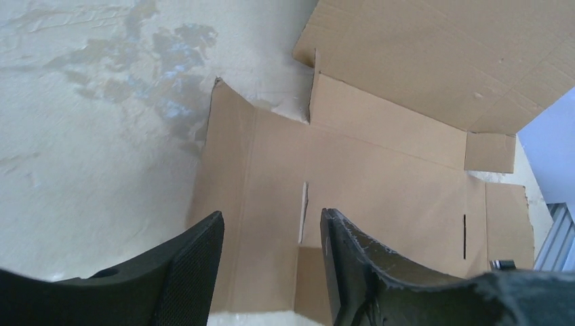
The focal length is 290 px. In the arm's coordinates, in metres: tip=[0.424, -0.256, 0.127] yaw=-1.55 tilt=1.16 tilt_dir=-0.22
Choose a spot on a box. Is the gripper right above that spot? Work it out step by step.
Box: at (442, 71)
Where the gripper would land: (217, 223)
Error right in the picture: about 0.238 m
Error up in the picture: about 0.182 m
Picture right, in the arm's axes = (cos(yaw), sin(yaw)) = (cos(-1.55), sin(-1.55)) = (0.021, -1.000)
Picture up, in the arm's axes = (-sin(yaw), cos(yaw)) = (1.000, 0.021)
Move = error right * picture right + error up * picture up = 0.238 * (0.021, -1.000) + 0.182 * (1.000, 0.021) = (0.187, -0.234) m
New position = tip + move = (0.424, -0.256) + (0.187, -0.234) = (0.611, -0.490) m
Length of the move = sqrt(0.187^2 + (-0.234)^2) = 0.300 m
Lined up (within 0.02 m)? 0.300 >= 0.02, so no
